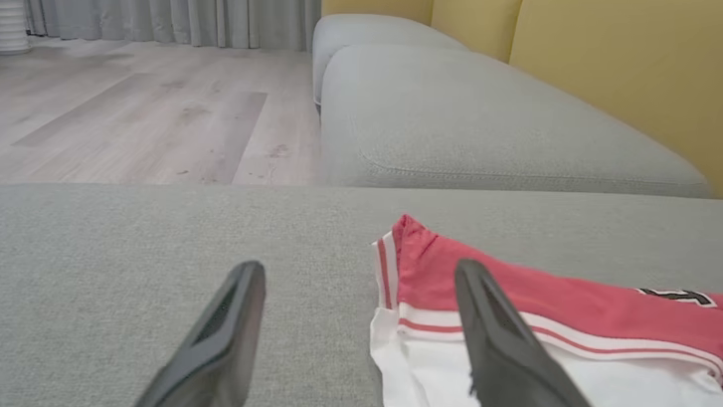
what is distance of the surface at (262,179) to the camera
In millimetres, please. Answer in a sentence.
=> In camera coordinates, the surface at (262,179) has a depth of 1428 millimetres.
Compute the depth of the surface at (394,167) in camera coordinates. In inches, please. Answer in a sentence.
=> The distance between the lens and the surface at (394,167) is 25.7 inches.
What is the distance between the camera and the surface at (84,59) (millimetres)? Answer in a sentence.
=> Along the camera's viewing axis, the surface at (84,59) is 2798 millimetres out.
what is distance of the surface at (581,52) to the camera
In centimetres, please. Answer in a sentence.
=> The depth of the surface at (581,52) is 120.3 centimetres.
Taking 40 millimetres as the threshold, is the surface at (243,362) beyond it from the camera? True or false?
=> true
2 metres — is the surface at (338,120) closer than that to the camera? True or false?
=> true
